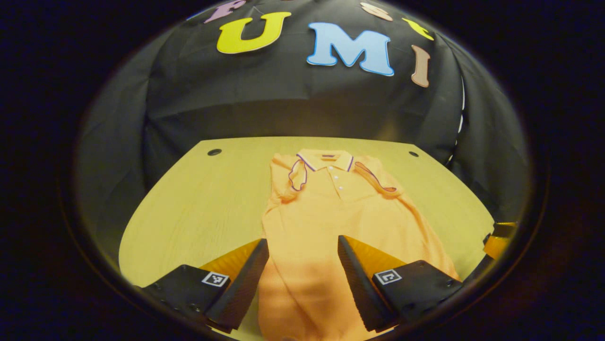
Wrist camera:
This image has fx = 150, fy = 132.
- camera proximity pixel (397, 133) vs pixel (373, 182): pixel (373, 182)
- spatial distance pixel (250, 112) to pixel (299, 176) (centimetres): 43.6
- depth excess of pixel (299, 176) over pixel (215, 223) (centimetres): 10.7
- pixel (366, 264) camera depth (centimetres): 8.5
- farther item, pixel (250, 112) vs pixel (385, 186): pixel (250, 112)
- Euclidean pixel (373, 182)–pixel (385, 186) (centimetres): 3.9
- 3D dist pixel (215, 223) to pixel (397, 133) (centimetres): 85.2
